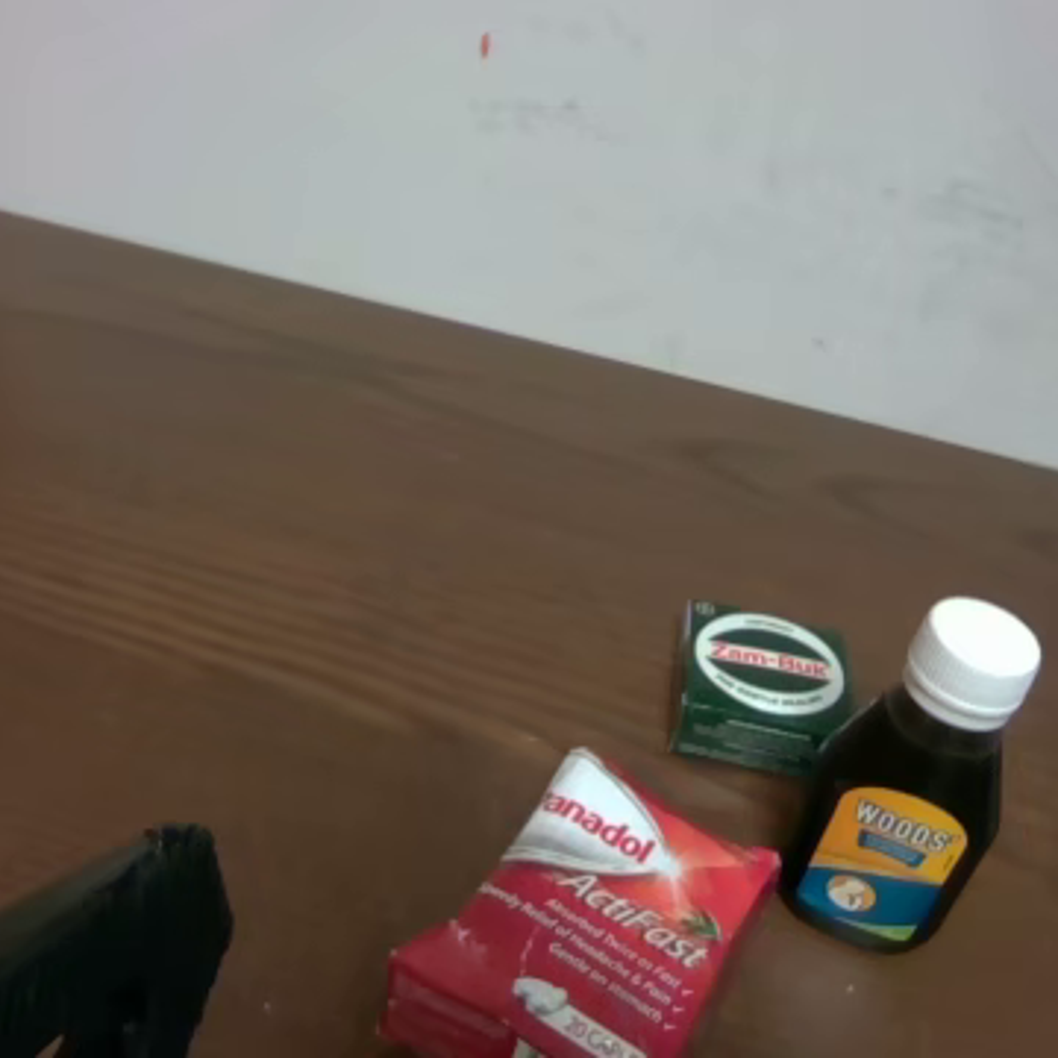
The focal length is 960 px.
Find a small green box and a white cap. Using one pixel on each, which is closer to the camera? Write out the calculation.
Small green box: at (768, 695), depth: about 33.5 cm
White cap: at (971, 671), depth: about 23.0 cm
Compare the depths: 23.0 < 33.5
Closer to the camera: white cap
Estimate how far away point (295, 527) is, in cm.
40.9
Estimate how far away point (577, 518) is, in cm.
45.5
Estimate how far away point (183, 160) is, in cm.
59.9
